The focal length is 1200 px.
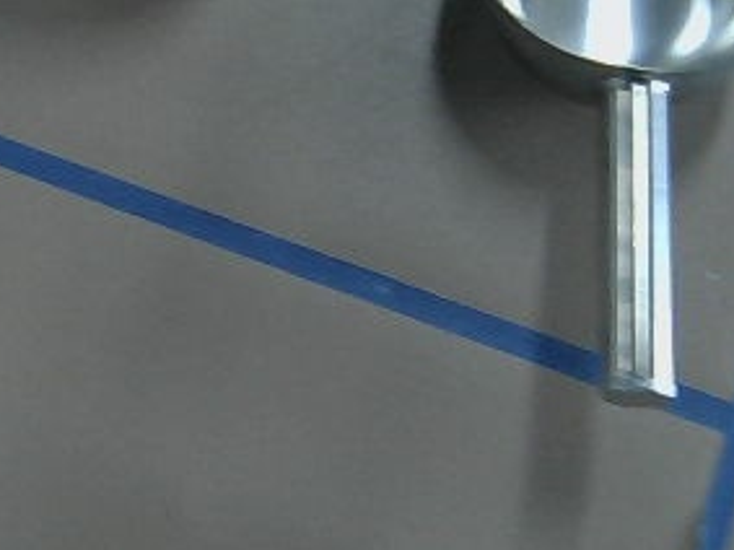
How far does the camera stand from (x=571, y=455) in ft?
1.270

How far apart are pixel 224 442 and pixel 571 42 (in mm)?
167

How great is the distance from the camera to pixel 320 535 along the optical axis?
376mm

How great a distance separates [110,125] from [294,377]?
0.348 feet

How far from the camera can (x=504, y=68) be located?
41.4 cm

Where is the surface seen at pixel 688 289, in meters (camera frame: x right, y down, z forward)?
(0.102, 0.005, 0.402)

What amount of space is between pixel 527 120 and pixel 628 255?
0.267 feet

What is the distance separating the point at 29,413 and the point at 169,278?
0.063 metres

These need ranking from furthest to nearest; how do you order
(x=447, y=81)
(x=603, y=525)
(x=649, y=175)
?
(x=447, y=81)
(x=603, y=525)
(x=649, y=175)

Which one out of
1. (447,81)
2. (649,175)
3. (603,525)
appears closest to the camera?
(649,175)

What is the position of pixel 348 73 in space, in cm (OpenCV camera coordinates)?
(-0.6, -6.8, 41.0)

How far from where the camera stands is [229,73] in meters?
0.407

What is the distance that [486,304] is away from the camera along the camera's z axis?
0.396 metres

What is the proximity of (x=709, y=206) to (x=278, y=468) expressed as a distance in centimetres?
16.4

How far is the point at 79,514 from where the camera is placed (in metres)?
0.371

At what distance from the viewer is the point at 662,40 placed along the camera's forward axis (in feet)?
1.282

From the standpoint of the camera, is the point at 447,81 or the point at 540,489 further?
the point at 447,81

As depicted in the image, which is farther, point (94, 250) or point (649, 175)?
point (94, 250)

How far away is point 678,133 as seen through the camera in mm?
413

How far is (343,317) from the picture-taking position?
1.283 feet

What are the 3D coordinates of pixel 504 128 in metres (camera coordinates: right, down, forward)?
(0.045, -0.049, 0.409)

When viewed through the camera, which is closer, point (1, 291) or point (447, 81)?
point (1, 291)

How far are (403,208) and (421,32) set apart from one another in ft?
0.205
